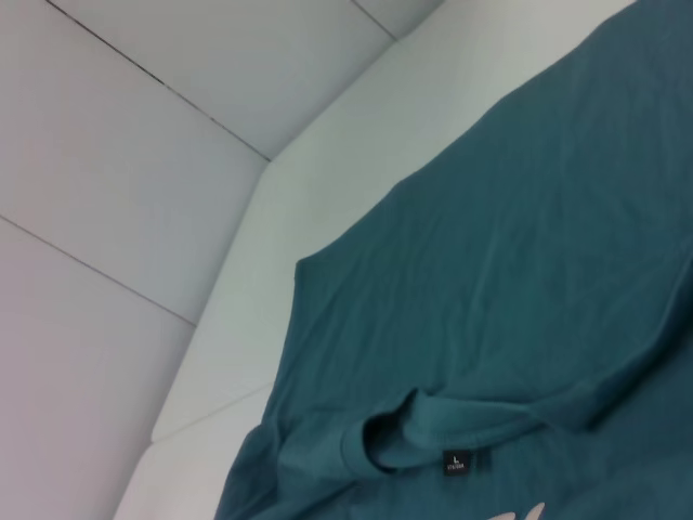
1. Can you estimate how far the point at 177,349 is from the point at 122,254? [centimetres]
Roughly 16.5 centimetres
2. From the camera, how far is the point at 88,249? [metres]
Roughly 0.962 metres
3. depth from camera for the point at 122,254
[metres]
Roughly 0.991 metres
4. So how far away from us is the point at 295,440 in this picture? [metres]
Roughly 0.560 metres
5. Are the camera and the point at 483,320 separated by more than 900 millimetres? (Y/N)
N
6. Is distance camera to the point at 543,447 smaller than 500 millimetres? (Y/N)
Y
